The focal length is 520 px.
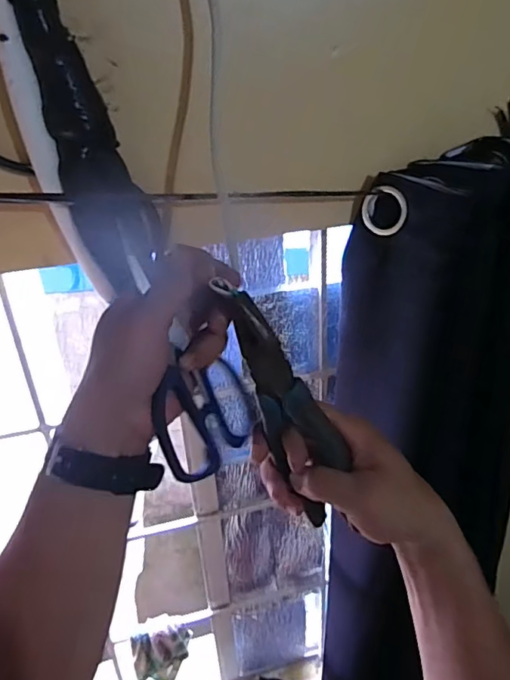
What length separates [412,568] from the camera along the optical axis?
0.385m

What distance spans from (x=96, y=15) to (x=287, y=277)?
0.371 meters

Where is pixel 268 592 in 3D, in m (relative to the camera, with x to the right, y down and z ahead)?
(0.026, 0.473, 1.008)

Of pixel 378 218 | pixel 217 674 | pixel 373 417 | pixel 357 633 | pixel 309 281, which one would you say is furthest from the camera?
pixel 217 674

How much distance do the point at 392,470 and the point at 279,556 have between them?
2.199ft

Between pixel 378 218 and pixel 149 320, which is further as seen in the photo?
pixel 378 218

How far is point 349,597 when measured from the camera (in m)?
0.888

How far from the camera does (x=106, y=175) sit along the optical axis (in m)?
0.476

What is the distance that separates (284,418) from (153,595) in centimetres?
222.0

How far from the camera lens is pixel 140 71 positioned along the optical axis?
47.9 centimetres

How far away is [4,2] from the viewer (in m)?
0.396

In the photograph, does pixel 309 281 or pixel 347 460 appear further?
pixel 309 281

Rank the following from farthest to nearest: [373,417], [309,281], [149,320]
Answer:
1. [309,281]
2. [373,417]
3. [149,320]

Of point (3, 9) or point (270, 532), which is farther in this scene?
point (270, 532)

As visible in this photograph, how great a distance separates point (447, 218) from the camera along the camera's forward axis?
52.4cm

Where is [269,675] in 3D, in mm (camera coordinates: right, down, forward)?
(30, 684, 1104)

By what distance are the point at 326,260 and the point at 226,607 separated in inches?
26.74

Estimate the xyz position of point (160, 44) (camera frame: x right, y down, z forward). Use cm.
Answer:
(-8.7, -27.2, 47.2)

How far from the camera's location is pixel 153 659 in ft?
3.109

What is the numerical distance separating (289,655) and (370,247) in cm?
91.6

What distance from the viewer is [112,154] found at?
0.475 metres

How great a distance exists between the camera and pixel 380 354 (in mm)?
614
